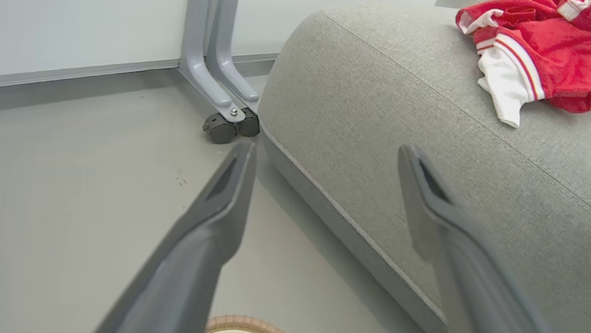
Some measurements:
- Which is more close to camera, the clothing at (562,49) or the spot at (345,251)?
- the clothing at (562,49)
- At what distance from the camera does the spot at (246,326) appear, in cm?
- approximately 32.5 cm
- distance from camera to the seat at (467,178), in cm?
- approximately 37.4 cm
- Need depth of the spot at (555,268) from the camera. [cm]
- approximately 33.7 cm
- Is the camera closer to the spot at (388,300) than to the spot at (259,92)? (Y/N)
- Y
